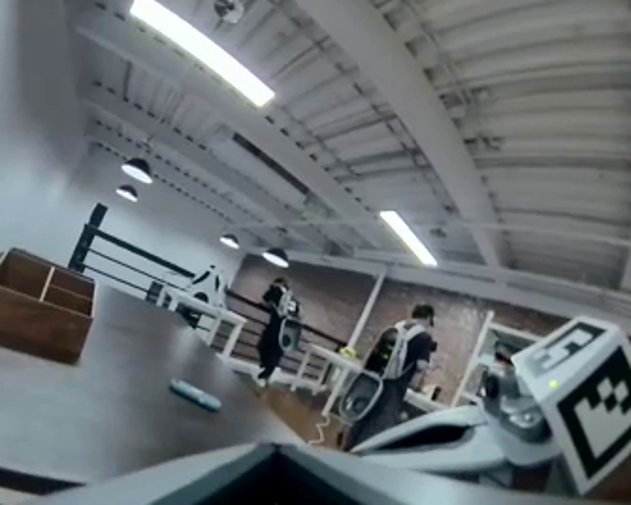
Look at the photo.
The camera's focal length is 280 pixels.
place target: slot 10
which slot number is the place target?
The place target is slot 10.
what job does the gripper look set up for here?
Probably tabletop pick-and-place
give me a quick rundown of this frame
A tilted view over a dark tabletop with a divided box and a small blue item on it, a cube with black-and-white markers at the right, and people wearing backpacks near white tables in the background.
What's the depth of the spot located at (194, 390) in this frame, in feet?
1.5 feet
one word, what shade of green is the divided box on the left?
Brown
